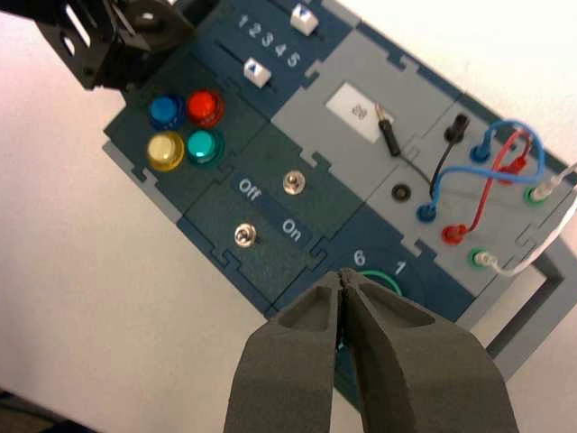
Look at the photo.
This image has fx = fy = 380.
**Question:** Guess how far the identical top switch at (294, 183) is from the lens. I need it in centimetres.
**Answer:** 28.9 centimetres from the camera.

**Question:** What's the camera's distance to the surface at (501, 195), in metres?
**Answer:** The camera is 0.253 metres from the surface at (501, 195).

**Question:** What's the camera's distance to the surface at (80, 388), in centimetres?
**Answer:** Approximately 40.5 centimetres.

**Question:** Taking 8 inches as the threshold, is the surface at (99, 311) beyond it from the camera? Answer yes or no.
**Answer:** Yes.

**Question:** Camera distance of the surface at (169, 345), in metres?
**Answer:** 0.388 metres from the camera.

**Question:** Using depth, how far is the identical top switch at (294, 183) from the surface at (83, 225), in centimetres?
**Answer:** Roughly 27.0 centimetres in a straight line.

